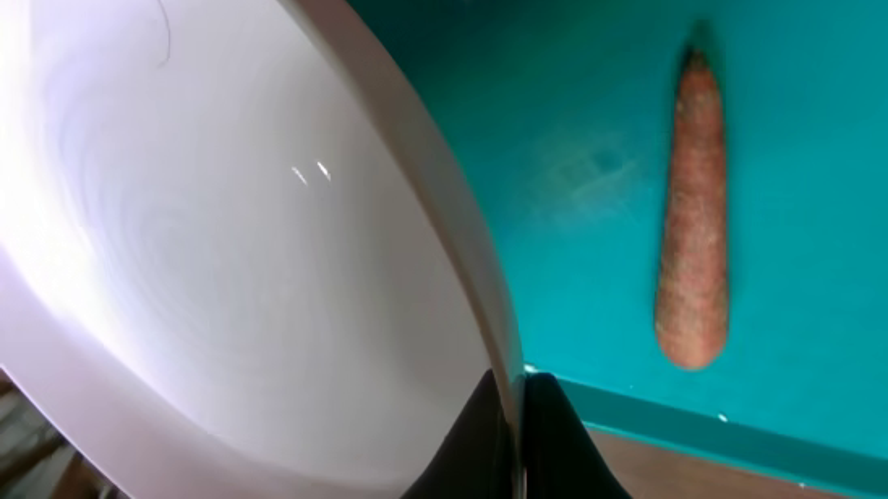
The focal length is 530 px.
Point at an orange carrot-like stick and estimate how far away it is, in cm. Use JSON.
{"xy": [692, 271], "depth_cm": 18.1}
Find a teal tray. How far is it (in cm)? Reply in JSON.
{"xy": [862, 396], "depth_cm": 23.3}
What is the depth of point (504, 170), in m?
0.20
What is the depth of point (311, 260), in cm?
11.4
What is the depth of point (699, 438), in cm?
26.0
